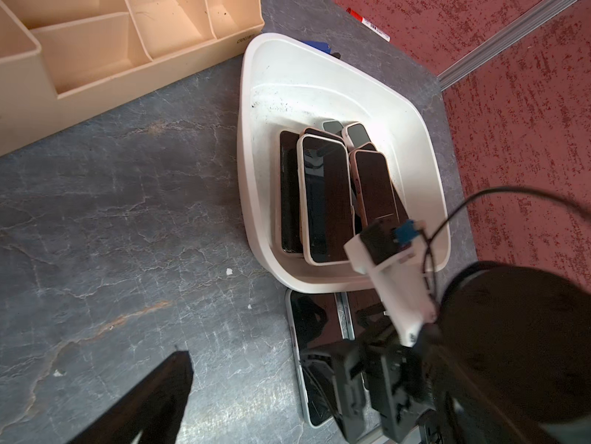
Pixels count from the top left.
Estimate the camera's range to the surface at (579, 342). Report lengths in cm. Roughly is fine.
9 centimetres
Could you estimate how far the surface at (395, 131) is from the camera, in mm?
464 millimetres
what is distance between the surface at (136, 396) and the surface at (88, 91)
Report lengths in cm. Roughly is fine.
23 centimetres
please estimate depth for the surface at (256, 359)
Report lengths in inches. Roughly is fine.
11 inches
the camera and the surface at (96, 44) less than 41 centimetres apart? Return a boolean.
true
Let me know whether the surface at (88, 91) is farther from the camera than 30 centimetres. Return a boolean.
false
